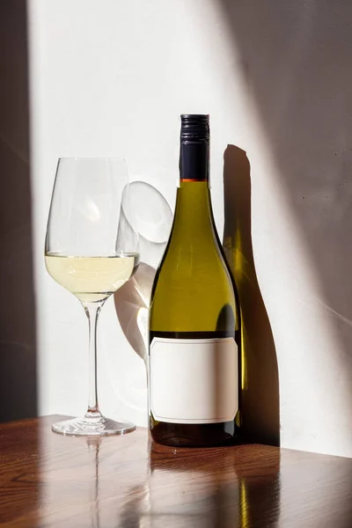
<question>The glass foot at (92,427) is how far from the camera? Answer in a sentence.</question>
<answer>Relative to the camera, the glass foot at (92,427) sits at a depth of 1.190 m.</answer>
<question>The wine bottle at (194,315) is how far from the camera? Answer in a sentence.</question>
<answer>Relative to the camera, the wine bottle at (194,315) sits at a depth of 1.140 m.</answer>
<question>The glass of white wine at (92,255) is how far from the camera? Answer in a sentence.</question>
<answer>Relative to the camera, the glass of white wine at (92,255) sits at a depth of 1.179 m.</answer>
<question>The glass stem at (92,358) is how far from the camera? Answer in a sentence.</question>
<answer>Relative to the camera, the glass stem at (92,358) sits at a depth of 1.211 m.</answer>
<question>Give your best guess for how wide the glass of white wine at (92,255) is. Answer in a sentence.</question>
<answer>The glass of white wine at (92,255) measures 0.083 m across.</answer>
